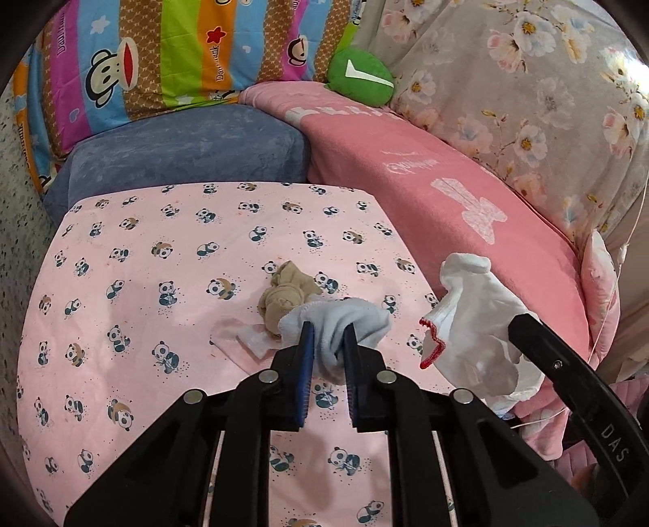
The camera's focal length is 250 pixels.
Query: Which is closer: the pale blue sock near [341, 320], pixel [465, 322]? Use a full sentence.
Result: Looking at the pale blue sock near [341, 320] and pixel [465, 322], what sits nearer the lens is the pale blue sock near [341, 320].
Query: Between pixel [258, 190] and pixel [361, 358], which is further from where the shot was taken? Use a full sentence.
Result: Between pixel [361, 358] and pixel [258, 190], the more distant from the lens is pixel [258, 190].
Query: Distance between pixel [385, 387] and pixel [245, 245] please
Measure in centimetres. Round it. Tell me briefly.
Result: The straight-line distance between pixel [385, 387] and pixel [245, 245] is 31 cm.
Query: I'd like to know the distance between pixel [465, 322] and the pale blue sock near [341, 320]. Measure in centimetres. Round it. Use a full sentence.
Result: distance from pixel [465, 322] to the pale blue sock near [341, 320] is roughly 8 cm
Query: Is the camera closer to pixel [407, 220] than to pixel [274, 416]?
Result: No.
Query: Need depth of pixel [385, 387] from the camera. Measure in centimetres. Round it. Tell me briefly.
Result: In camera coordinates, pixel [385, 387] has a depth of 7 cm.
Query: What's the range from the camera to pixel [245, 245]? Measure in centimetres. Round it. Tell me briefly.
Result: Measured from the camera, pixel [245, 245] is 34 cm away.
